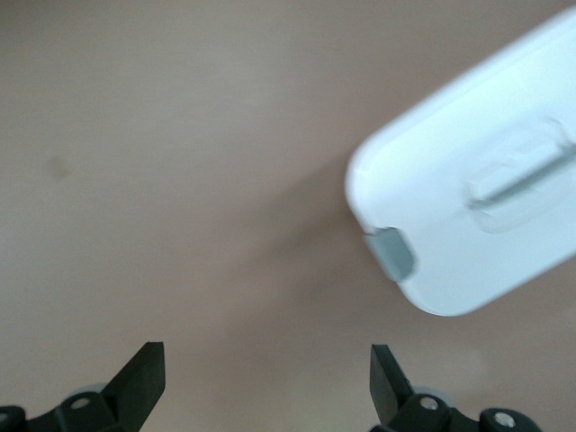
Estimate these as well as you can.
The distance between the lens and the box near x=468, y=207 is 0.38 m.
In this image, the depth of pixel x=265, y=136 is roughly 0.48 m.
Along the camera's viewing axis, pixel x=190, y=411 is 0.60 m out.
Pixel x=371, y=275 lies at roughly 0.55 m from the camera.
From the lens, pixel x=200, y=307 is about 0.55 m away.
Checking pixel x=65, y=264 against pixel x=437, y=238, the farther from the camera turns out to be pixel x=65, y=264.
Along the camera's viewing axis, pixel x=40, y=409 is 0.58 m out.
